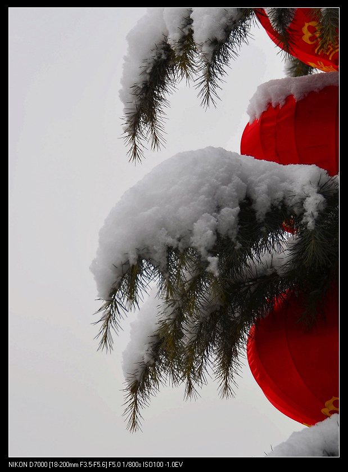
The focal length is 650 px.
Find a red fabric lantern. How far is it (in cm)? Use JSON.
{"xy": [297, 363], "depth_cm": 139.7}
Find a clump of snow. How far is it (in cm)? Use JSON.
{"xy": [197, 206], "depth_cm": 124.9}
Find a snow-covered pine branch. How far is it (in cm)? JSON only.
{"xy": [212, 260], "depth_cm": 122.7}
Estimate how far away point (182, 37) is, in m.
1.40
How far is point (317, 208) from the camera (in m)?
1.28
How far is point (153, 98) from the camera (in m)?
1.54
